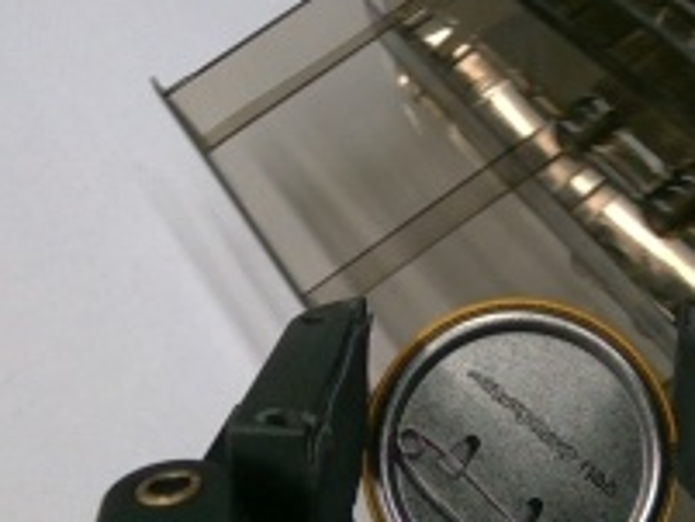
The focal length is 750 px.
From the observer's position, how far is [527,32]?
174mm

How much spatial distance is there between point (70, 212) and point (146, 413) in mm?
86

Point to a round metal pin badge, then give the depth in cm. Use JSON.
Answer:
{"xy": [520, 461], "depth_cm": 8.5}

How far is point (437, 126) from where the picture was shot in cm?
26.6

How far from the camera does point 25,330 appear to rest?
0.264 metres

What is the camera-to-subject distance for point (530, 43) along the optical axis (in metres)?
0.175

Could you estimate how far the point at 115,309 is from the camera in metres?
0.259

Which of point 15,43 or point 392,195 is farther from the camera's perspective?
point 15,43

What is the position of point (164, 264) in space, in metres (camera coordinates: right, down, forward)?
(-0.060, 0.002, 0.264)

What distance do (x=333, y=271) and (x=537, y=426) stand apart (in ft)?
0.540

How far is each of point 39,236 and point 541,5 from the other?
19.6 centimetres

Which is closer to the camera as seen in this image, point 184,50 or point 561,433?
point 561,433

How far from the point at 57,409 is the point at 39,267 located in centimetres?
5.5

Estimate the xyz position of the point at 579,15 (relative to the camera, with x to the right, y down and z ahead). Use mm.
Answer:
(49, -52, 155)

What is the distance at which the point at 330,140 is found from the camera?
27.3 centimetres

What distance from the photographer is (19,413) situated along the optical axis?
0.816 feet

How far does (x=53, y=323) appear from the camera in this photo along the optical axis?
0.263 m

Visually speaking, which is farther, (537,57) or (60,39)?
(60,39)
